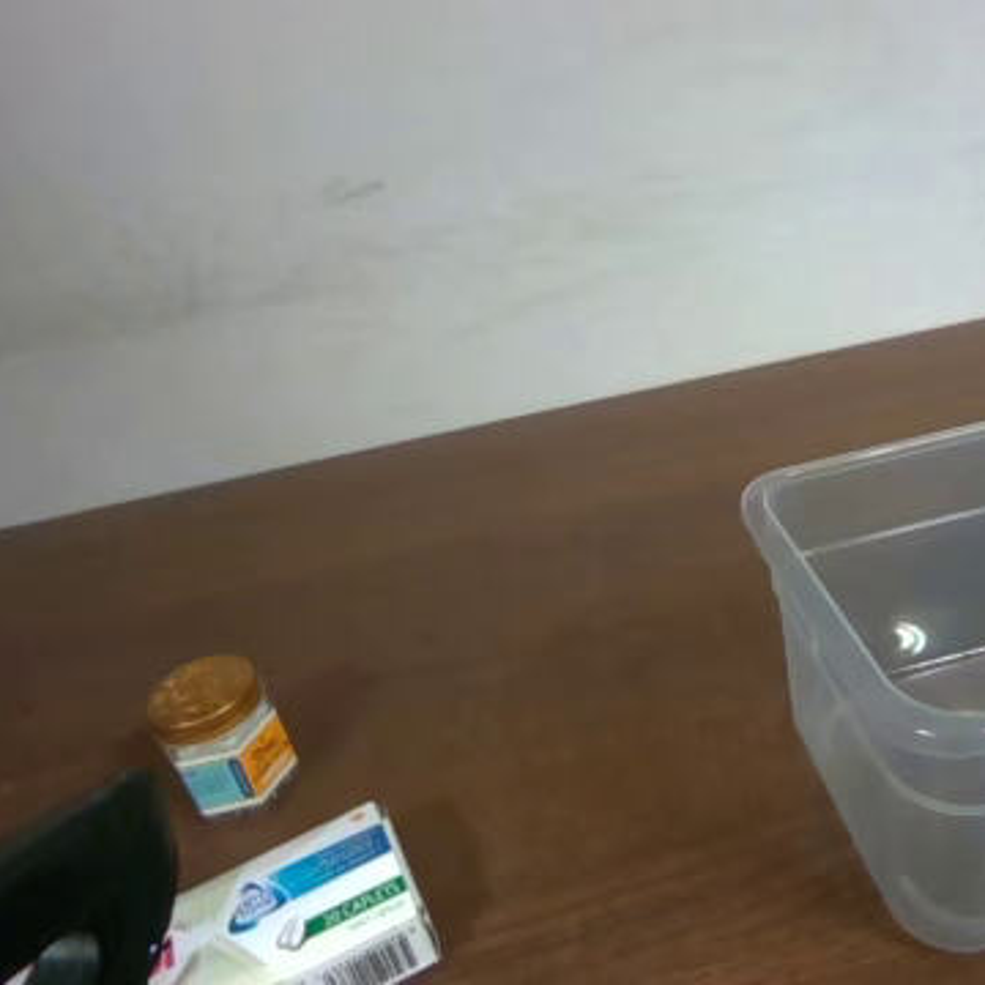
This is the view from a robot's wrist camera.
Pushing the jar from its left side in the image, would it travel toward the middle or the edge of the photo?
The middle
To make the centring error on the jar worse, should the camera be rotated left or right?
Right
